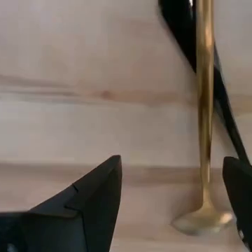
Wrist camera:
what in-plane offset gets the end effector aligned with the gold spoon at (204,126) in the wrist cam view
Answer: right: 1.4 cm / up: 1.5 cm
